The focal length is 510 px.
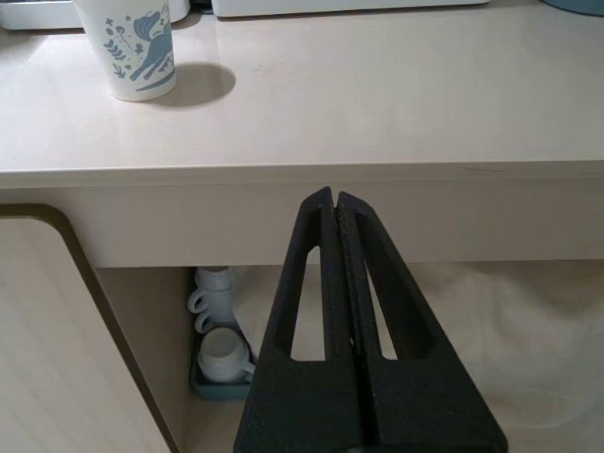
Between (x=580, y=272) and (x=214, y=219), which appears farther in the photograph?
(x=580, y=272)

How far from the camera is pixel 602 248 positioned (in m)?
0.393

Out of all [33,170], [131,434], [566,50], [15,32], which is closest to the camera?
[33,170]

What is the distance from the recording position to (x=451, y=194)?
1.150ft

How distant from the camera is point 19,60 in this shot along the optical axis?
0.457 meters

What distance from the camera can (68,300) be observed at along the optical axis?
422 millimetres

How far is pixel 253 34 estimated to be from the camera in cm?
48.3

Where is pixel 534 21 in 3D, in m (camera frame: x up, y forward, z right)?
(0.199, 0.490, 0.225)

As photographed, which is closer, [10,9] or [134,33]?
[134,33]

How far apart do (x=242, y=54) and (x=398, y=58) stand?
13.8 cm

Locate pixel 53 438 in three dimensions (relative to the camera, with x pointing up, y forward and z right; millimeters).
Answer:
(-259, 606, -303)

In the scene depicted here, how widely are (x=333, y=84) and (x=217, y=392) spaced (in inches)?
19.71

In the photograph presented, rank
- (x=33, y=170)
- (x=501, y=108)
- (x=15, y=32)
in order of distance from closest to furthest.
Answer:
(x=33, y=170), (x=501, y=108), (x=15, y=32)

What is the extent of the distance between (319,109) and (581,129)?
7.27 inches

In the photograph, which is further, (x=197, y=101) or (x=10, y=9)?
(x=10, y=9)

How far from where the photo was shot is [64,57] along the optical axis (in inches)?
18.05

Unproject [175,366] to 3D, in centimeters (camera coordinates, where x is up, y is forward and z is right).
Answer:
(-18.2, 65.7, -16.6)

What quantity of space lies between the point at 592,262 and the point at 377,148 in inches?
17.23

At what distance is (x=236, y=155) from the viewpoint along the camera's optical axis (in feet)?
1.114

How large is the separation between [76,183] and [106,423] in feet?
1.169

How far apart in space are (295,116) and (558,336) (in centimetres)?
46.9

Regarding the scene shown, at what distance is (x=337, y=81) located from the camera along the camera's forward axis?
413 millimetres

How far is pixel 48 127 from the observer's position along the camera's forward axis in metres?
0.374
